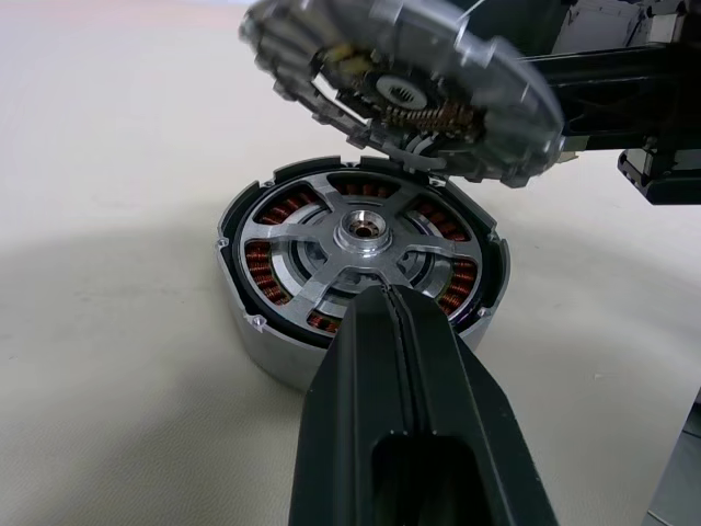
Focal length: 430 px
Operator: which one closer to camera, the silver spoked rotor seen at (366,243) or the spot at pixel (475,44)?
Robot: The spot at pixel (475,44)
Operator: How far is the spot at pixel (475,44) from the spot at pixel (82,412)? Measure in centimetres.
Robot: 12.7 centimetres
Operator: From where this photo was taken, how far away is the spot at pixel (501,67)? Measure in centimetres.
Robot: 7.9 centimetres
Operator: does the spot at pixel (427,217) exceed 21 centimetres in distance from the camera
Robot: Nope
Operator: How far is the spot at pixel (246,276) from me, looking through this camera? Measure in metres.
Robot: 0.122 metres
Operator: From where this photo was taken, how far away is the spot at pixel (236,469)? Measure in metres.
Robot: 0.107 metres
